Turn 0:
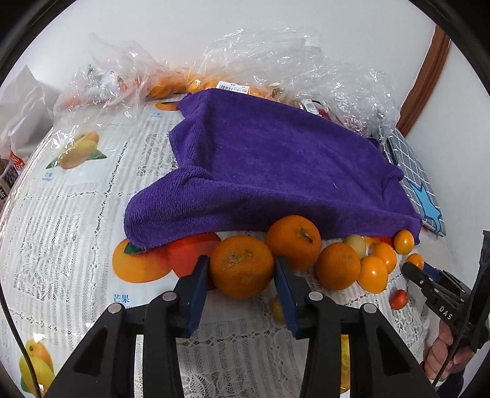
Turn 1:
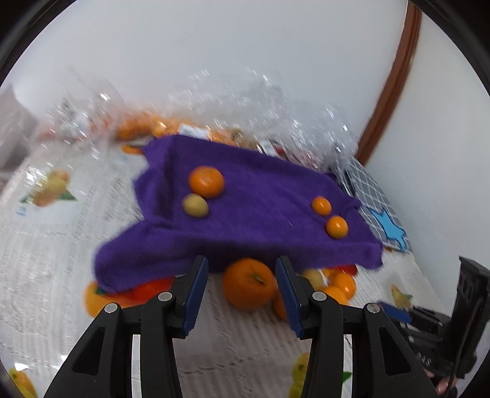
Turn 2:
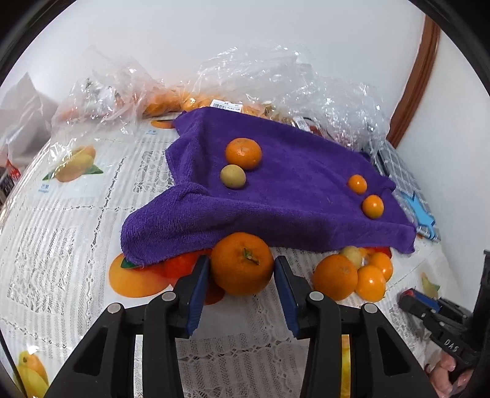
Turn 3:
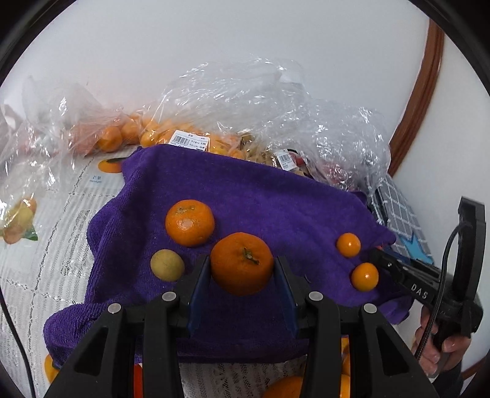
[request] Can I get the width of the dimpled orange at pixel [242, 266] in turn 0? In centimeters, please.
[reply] I'd say 3.7 cm.
